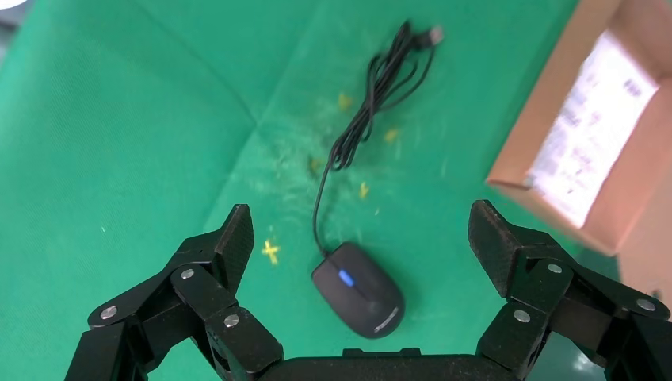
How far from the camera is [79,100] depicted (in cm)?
23.5

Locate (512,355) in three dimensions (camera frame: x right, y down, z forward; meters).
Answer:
(0.035, 0.033, 0.070)

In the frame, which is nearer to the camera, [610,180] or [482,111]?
[482,111]

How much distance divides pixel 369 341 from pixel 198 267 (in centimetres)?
30.2

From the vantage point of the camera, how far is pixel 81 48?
22.9 centimetres

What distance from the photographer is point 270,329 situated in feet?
1.047

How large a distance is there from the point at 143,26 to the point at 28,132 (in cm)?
10.5

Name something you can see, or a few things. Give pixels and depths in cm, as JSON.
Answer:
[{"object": "mouse", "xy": [357, 291], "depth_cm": 31.5}]

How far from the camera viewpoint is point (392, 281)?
0.334 metres

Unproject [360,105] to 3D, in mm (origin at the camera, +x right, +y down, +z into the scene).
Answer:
(19, -78, 303)

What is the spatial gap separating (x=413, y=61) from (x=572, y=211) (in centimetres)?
28.2

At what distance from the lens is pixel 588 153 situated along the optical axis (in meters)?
0.410

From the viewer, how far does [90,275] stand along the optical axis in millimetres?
259

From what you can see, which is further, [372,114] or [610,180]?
[610,180]

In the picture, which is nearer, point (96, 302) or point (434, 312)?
point (96, 302)

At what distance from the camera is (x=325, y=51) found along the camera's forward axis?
0.284 meters

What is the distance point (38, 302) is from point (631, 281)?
0.584 metres

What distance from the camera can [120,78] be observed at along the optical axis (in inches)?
9.45
